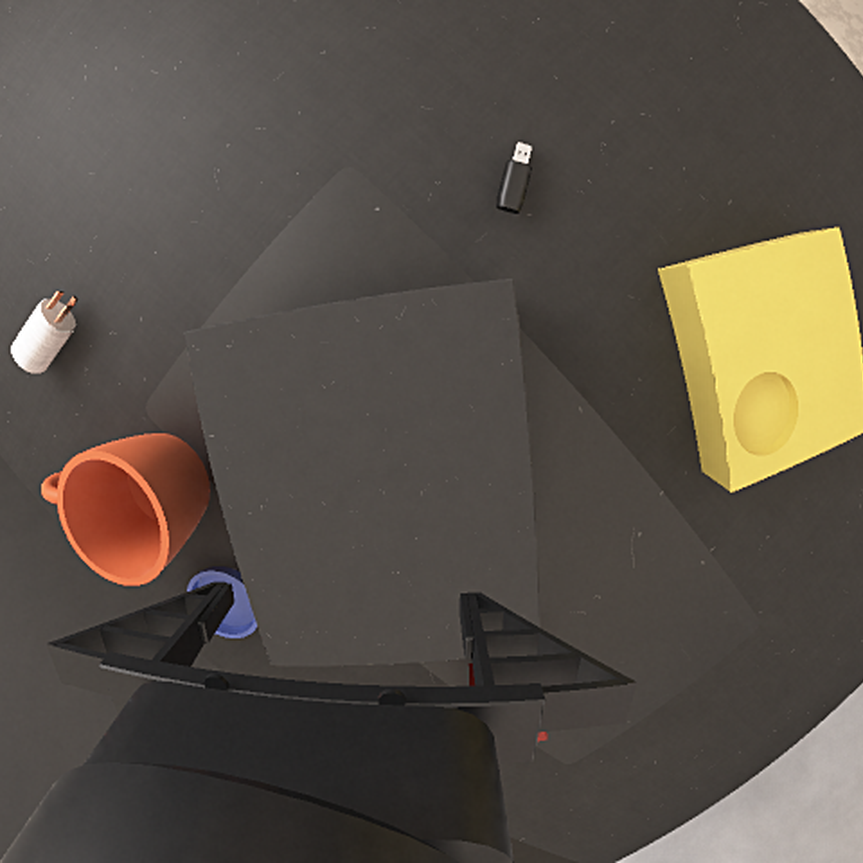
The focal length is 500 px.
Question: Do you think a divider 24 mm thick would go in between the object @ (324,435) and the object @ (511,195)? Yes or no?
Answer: yes

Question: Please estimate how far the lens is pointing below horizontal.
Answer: roughly 76°

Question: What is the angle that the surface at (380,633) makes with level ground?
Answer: roughly 0°

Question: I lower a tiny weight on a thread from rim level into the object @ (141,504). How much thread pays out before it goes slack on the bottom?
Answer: roughly 64 mm

